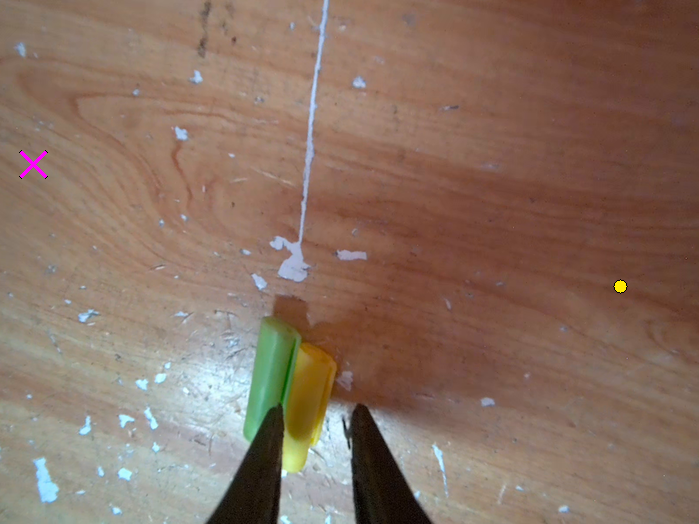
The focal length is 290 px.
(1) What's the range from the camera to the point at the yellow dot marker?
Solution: 4.2 inches
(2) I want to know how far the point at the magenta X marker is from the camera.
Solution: 3.8 inches
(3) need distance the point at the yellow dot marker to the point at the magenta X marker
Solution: 8.3 inches
